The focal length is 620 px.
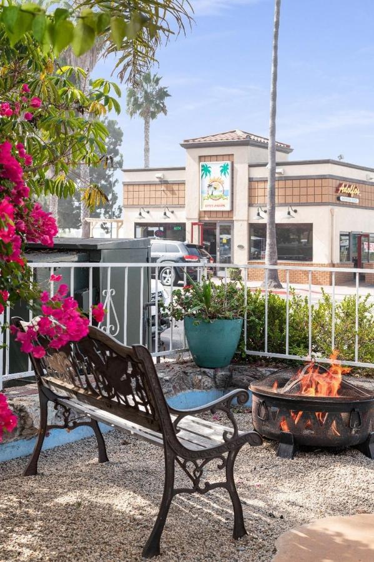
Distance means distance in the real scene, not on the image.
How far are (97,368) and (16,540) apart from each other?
3.20ft

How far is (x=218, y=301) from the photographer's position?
6312 millimetres

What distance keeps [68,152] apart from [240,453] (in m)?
3.14

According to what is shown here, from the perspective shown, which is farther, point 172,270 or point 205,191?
point 205,191

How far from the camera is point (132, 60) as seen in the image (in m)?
6.34

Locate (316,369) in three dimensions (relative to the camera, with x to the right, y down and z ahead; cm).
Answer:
(110, 74, 525)

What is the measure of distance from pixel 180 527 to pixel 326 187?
27.5 metres

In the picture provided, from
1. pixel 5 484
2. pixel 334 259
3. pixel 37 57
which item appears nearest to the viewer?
pixel 5 484

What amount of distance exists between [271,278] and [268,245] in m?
1.65

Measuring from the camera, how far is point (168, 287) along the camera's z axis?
50.7 feet

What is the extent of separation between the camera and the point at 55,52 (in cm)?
173

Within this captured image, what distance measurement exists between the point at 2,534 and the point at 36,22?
267 centimetres

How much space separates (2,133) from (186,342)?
378 cm

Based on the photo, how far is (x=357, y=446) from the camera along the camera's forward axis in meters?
5.02

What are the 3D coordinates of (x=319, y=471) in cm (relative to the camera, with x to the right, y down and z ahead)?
(97, 140, 456)

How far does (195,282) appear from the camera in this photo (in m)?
6.55

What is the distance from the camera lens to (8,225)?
2.11 m

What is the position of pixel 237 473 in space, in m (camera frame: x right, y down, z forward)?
(0.36, 1.39, 4.48)

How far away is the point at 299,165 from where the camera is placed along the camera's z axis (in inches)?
1199

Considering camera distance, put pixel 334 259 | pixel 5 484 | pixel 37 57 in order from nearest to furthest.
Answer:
pixel 5 484 < pixel 37 57 < pixel 334 259

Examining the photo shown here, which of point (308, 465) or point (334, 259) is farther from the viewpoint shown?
point (334, 259)

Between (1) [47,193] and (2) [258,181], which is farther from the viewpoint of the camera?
(2) [258,181]

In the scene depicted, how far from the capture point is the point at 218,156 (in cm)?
3300
